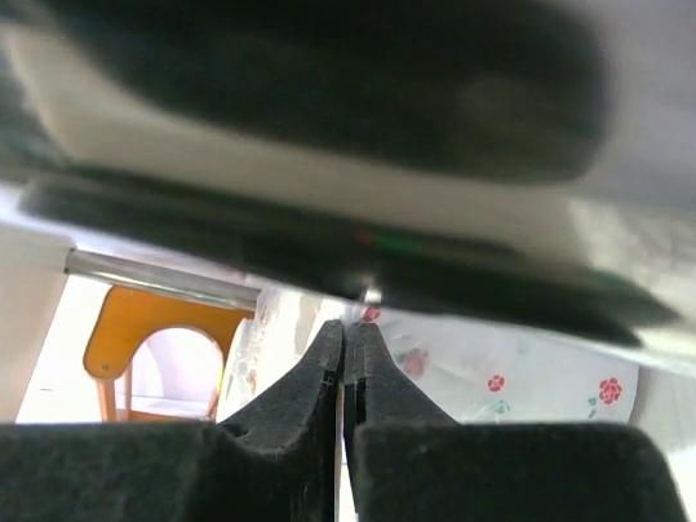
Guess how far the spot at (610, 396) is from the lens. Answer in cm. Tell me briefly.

Measured from the camera, the spot at (610, 396) is 24.3 centimeters away.

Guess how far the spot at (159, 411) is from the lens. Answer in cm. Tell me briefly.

Measured from the camera, the spot at (159, 411) is 93.9 centimeters away.

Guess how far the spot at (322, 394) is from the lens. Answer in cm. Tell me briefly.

Measured from the camera, the spot at (322, 394) is 9.1 centimeters away.

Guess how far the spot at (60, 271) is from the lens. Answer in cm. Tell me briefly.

Measured from the camera, the spot at (60, 271) is 44.9 centimeters away.

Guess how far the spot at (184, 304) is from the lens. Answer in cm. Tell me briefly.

Measured from the camera, the spot at (184, 304) is 56.0 centimeters away.

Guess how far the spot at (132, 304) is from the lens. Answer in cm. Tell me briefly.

Measured from the camera, the spot at (132, 304) is 54.2 centimeters away.

